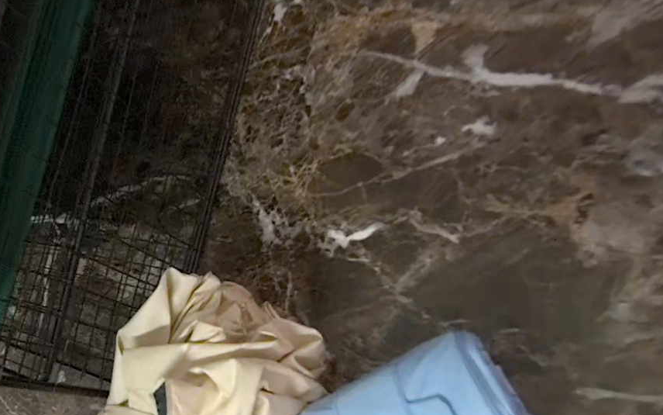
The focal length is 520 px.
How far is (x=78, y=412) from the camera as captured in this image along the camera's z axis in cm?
30.2

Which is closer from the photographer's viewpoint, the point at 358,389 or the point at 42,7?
the point at 358,389

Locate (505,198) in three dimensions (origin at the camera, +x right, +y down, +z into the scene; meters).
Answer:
(0.068, -0.001, 0.244)

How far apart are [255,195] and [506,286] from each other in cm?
13.5

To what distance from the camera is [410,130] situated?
27.1 centimetres

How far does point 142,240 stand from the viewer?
32.3 centimetres

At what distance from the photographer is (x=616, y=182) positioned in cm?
23.0

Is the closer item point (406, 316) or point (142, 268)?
point (406, 316)

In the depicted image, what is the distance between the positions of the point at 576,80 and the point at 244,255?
6.39 inches

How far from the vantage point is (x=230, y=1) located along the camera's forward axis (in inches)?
13.87

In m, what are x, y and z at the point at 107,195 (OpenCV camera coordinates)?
(-0.159, -0.009, 0.350)

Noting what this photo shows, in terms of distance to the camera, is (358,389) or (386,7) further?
(386,7)

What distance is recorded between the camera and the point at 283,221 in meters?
0.284

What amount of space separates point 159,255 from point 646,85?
0.242 meters

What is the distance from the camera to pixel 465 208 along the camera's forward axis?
0.816 feet

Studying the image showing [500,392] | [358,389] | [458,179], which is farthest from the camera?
[458,179]

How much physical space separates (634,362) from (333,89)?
17.6cm

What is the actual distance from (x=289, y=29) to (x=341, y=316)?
0.531 ft

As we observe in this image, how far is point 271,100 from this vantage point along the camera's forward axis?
1.028 feet

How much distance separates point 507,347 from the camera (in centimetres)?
22.3

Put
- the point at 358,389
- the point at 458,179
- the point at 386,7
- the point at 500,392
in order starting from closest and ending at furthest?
the point at 500,392 < the point at 358,389 < the point at 458,179 < the point at 386,7

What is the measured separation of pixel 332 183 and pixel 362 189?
17 millimetres

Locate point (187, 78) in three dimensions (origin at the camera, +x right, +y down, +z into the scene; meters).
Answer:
(-0.097, -0.078, 0.349)
